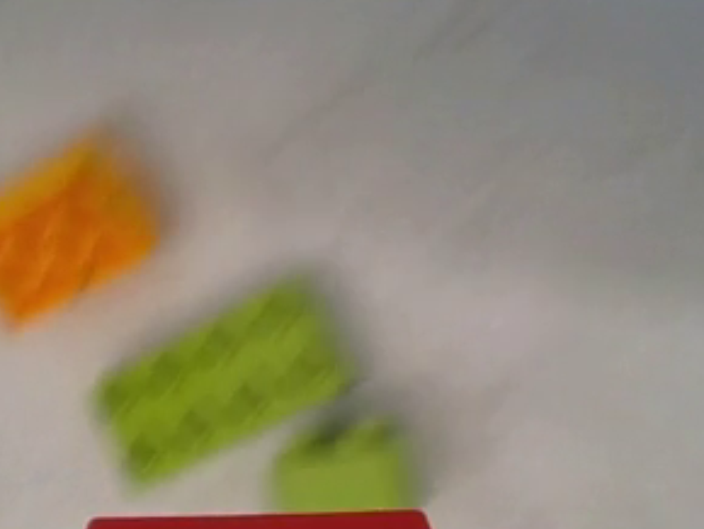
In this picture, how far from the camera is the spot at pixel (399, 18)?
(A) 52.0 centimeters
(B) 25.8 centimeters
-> (B) 25.8 centimeters
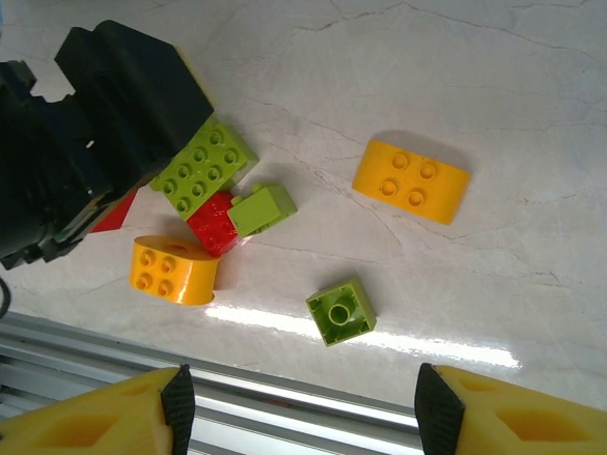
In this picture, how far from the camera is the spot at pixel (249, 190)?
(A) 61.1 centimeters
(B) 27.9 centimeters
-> (B) 27.9 centimeters
